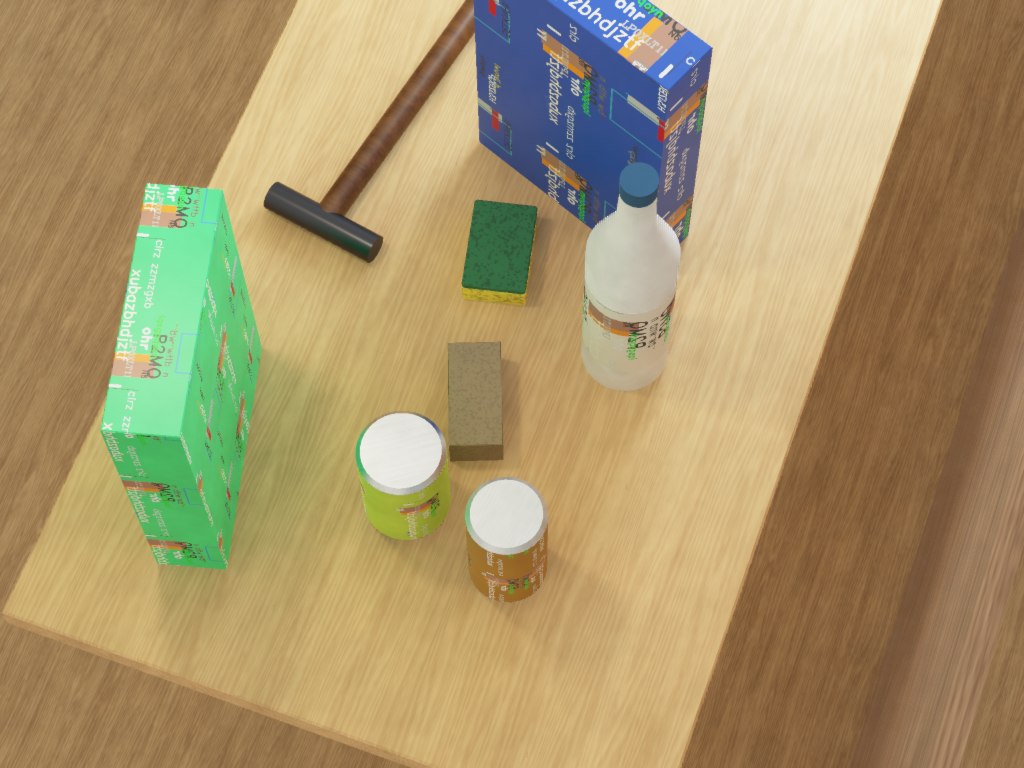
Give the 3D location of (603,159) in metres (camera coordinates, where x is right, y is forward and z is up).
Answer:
(0.077, 1.914, 0.189)

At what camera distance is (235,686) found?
1863 mm

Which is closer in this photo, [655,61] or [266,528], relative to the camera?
[655,61]

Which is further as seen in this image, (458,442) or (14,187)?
(14,187)

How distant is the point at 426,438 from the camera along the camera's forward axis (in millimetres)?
1835

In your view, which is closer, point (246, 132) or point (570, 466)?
point (570, 466)

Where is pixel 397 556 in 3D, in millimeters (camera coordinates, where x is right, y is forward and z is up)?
(-96, 1909, -145)

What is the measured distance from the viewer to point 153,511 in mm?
1795

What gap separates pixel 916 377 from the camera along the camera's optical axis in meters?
2.907

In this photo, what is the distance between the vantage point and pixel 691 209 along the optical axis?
6.532 feet

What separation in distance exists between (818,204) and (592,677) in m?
0.491

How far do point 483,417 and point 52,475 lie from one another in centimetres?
109.1

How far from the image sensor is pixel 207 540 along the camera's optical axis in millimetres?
1844

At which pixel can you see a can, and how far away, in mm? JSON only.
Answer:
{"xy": [507, 539], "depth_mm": 1785}

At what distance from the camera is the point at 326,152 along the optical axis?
207.5 centimetres

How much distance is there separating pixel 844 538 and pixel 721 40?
0.890 metres

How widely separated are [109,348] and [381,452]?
1.184 metres

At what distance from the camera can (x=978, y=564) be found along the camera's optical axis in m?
1.667

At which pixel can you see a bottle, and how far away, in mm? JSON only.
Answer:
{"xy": [630, 287], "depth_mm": 1799}
